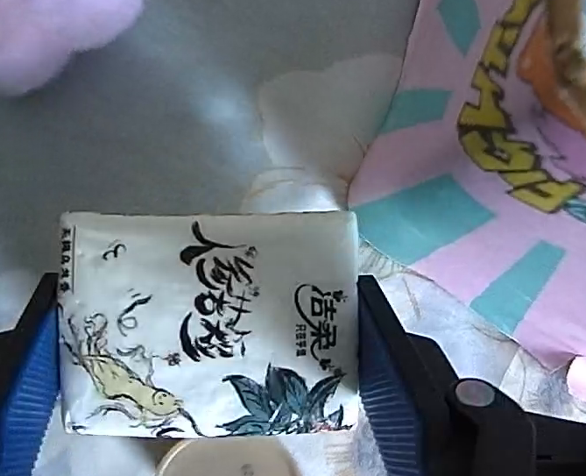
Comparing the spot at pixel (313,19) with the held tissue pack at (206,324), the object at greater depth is the spot at pixel (313,19).
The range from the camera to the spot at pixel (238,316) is 106 mm.
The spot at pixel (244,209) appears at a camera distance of 159 mm.
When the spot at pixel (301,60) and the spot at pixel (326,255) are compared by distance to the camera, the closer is the spot at pixel (326,255).
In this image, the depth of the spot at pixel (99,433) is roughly 101 mm.
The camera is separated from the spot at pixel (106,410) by 101 mm.
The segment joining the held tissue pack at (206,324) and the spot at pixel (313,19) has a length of 118 mm.
